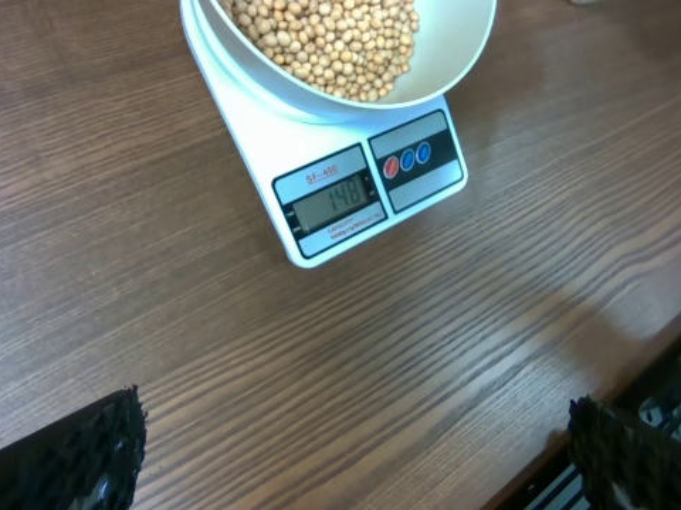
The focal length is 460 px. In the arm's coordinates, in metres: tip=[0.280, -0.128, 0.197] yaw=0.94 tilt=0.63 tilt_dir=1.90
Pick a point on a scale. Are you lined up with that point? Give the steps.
Scale: at (349, 174)
Going straight down, the gripper lands at: (237, 322)
Offset right in the image: about 0.067 m
Offset up in the image: about 0.097 m
Image right, in the arm's axes = (cos(yaw), sin(yaw)) = (cos(0.94), sin(0.94)) = (0.590, 0.808)
Image up, in the arm's axes = (-sin(yaw), cos(yaw)) = (-0.808, 0.590)
Move = offset right * image right + offset up * image up = 0.067 * (0.590, 0.808) + 0.097 * (-0.808, 0.590) = (-0.039, 0.111) m
Goal = tip + move = (0.280, -0.128) + (-0.039, 0.111) = (0.241, -0.017) m
Length of the move = sqrt((-0.039)^2 + 0.111^2) = 0.118 m
Lined up (within 0.02 m)? 0.118 >= 0.02, so no
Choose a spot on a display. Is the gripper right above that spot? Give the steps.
Display: at (336, 199)
Going straight down, the gripper lands at: (237, 322)
Offset right in the image: about 0.058 m
Offset up in the image: about 0.080 m
Image right, in the arm's axes = (cos(yaw), sin(yaw)) = (cos(0.94), sin(0.94)) = (0.590, 0.808)
Image up, in the arm's axes = (-sin(yaw), cos(yaw)) = (-0.808, 0.590)
Move = offset right * image right + offset up * image up = 0.058 * (0.590, 0.808) + 0.080 * (-0.808, 0.590) = (-0.030, 0.094) m
Goal = tip + move = (0.280, -0.128) + (-0.030, 0.094) = (0.250, -0.034) m
Length of the move = sqrt((-0.030)^2 + 0.094^2) = 0.099 m
Lined up (within 0.02 m)? 0.099 >= 0.02, so no
